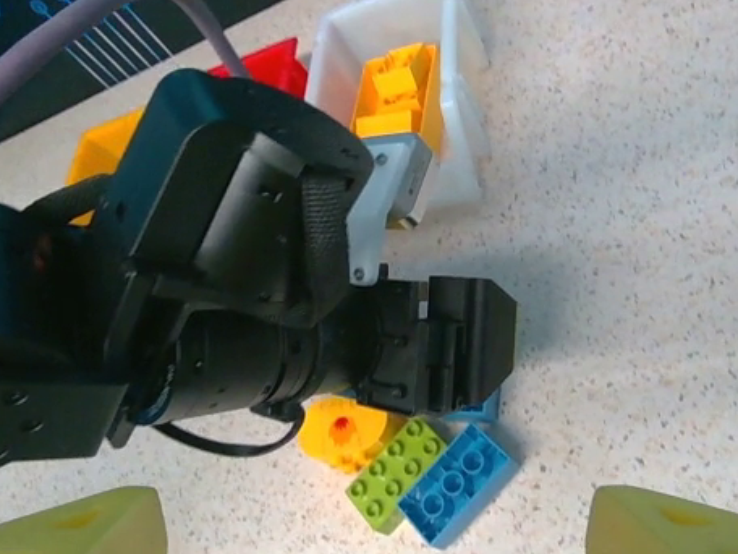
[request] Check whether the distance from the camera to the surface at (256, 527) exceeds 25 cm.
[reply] yes
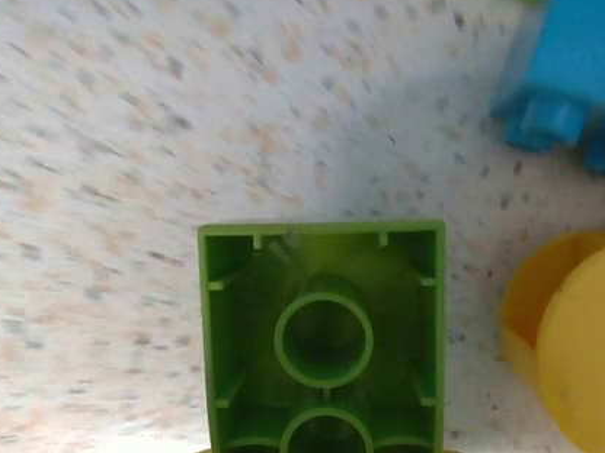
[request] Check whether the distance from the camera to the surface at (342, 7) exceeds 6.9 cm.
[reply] yes
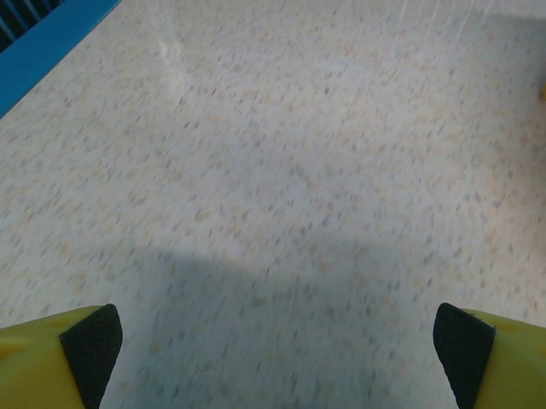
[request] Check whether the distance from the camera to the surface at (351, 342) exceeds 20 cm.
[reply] no
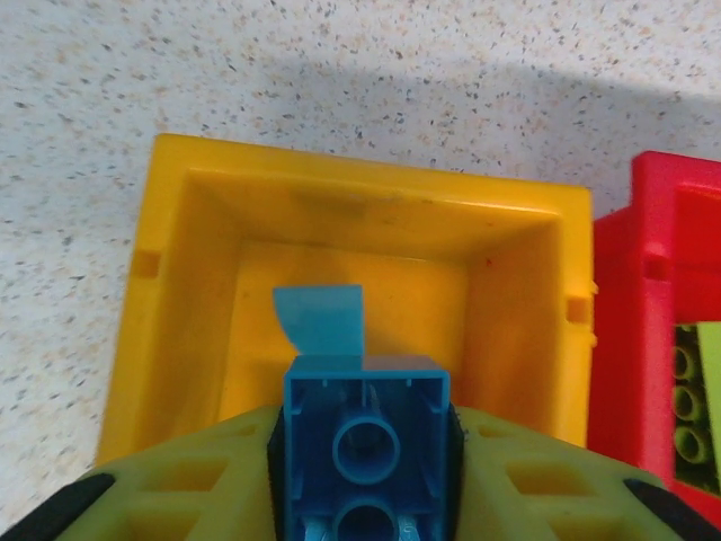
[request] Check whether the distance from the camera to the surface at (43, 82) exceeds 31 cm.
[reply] no
